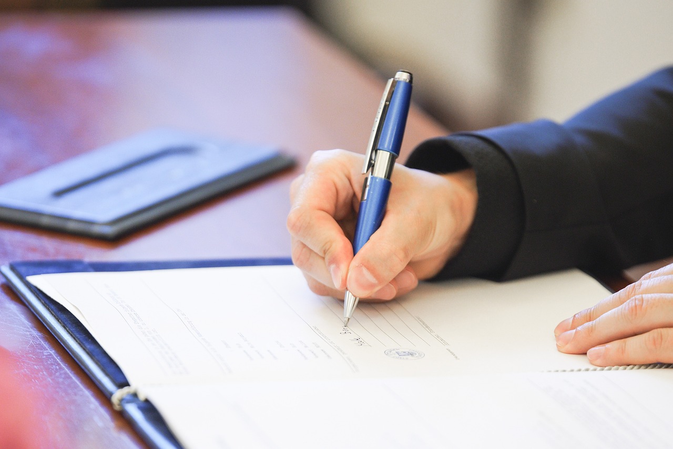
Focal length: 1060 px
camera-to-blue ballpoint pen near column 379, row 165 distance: 0.53 metres
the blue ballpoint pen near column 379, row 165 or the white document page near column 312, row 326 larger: the white document page
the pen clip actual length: 0.05 metres
